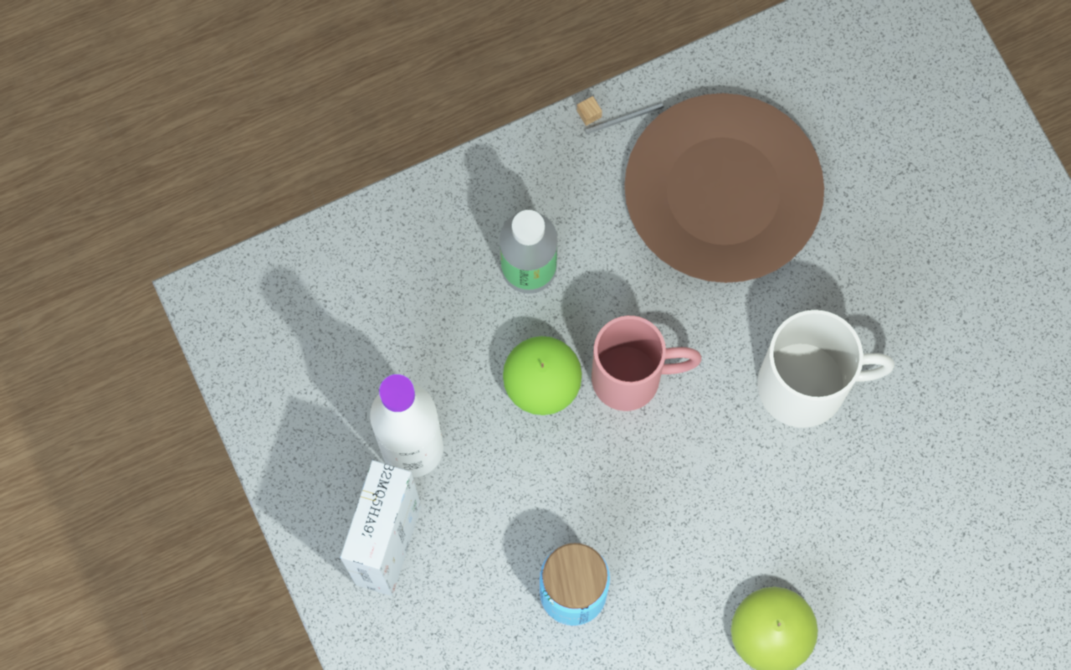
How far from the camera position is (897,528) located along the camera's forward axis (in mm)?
2033

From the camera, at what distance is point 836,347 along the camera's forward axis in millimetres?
2039

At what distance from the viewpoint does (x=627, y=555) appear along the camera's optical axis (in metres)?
2.026

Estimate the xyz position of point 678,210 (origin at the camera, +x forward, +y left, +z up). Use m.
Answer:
(2.111, -0.142, 0.123)

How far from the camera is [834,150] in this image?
213.1 centimetres

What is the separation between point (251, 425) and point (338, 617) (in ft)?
0.675

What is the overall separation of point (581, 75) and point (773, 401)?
1109 millimetres

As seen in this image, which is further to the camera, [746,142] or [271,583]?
[271,583]

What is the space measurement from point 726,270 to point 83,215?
1214mm

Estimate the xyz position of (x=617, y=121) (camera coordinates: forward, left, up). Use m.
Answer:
(2.135, -0.082, 0.214)

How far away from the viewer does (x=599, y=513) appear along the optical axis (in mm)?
2037

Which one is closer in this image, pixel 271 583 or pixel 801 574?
pixel 801 574

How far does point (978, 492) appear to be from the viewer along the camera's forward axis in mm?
2041

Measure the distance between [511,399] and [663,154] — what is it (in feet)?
0.975

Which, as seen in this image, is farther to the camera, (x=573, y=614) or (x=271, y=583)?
(x=271, y=583)

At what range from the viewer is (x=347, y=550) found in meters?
1.857

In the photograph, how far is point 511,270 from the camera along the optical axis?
2.034m
